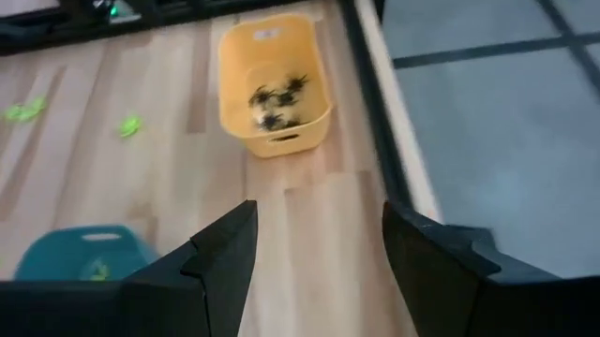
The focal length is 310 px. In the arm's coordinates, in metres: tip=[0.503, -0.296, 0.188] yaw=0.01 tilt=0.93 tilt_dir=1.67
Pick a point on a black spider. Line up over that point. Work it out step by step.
Black spider: at (263, 95)
Where the gripper would land: (335, 297)
Error right in the picture ~ -0.069 m
Error up in the picture ~ 0.219 m
Picture right, in the arm's axes = (cos(yaw), sin(yaw)) = (cos(0.01), sin(0.01)) = (1.000, 0.010)
Picture up, in the arm's axes = (-sin(yaw), cos(yaw)) = (-0.010, 1.000)
Move = error right * picture right + error up * picture up = -0.069 * (1.000, 0.010) + 0.219 * (-0.010, 1.000) = (-0.071, 0.218) m
Goal = tip + move = (0.503, -0.296) + (-0.071, 0.218) = (0.432, -0.078) m
Length of the move = sqrt((-0.071)**2 + 0.218**2) = 0.229 m
Lined up before the move (within 0.02 m)? 0.229 >= 0.02, so no
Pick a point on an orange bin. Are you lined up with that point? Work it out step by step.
Orange bin: at (267, 48)
Where the gripper would land: (335, 297)
Error right in the picture ~ -0.062 m
Error up in the picture ~ 0.270 m
Picture right, in the arm's axes = (cos(yaw), sin(yaw)) = (cos(0.01), sin(0.01)) = (1.000, 0.010)
Picture up, in the arm's axes = (-sin(yaw), cos(yaw)) = (-0.010, 1.000)
Move = error right * picture right + error up * picture up = -0.062 * (1.000, 0.010) + 0.270 * (-0.010, 1.000) = (-0.065, 0.269) m
Goal = tip + move = (0.503, -0.296) + (-0.065, 0.269) = (0.438, -0.027) m
Length of the move = sqrt((-0.065)**2 + 0.269**2) = 0.277 m
Lined up (within 0.02 m)? 0.277 >= 0.02, so no
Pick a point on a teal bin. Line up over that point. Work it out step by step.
Teal bin: at (95, 253)
Where the gripper would land: (335, 297)
Error right in the picture ~ -0.222 m
Error up in the picture ~ 0.039 m
Picture right, in the arm's axes = (cos(yaw), sin(yaw)) = (cos(0.01), sin(0.01)) = (1.000, 0.010)
Picture up, in the arm's axes = (-sin(yaw), cos(yaw)) = (-0.010, 1.000)
Move = error right * picture right + error up * picture up = -0.222 * (1.000, 0.010) + 0.039 * (-0.010, 1.000) = (-0.222, 0.037) m
Goal = tip + move = (0.503, -0.296) + (-0.222, 0.037) = (0.281, -0.259) m
Length of the move = sqrt((-0.222)**2 + 0.037**2) = 0.225 m
Lined up before the move (within 0.02 m)? 0.225 >= 0.02, so no
